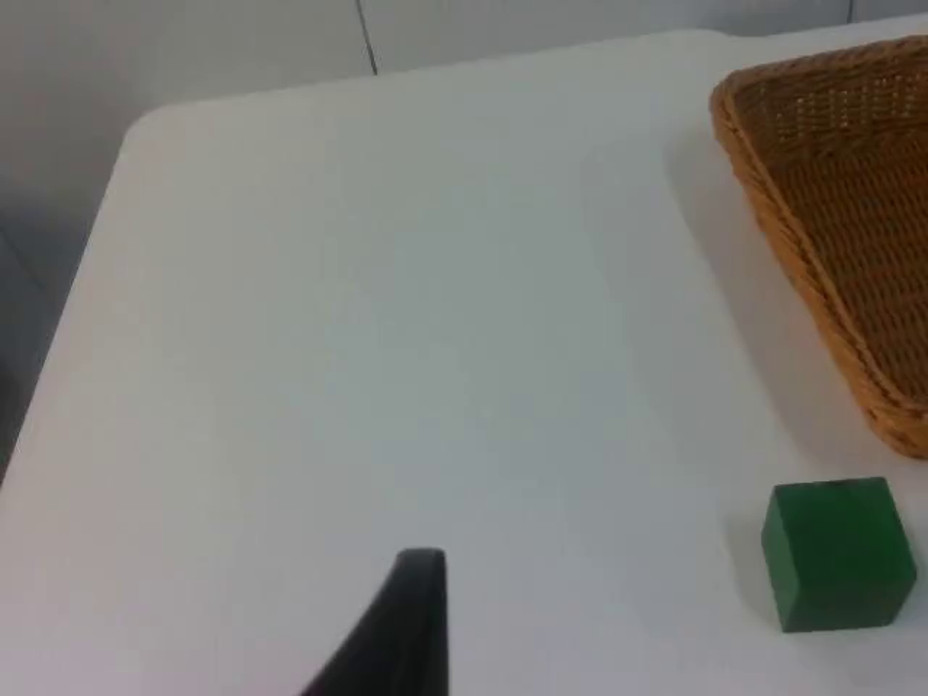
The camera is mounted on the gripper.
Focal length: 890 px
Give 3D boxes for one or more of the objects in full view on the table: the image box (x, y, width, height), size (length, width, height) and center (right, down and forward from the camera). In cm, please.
green block: [761, 477, 155, 155]; [5.1, 4.9, 5.0]; [16.3, 9.5, 39.6] cm

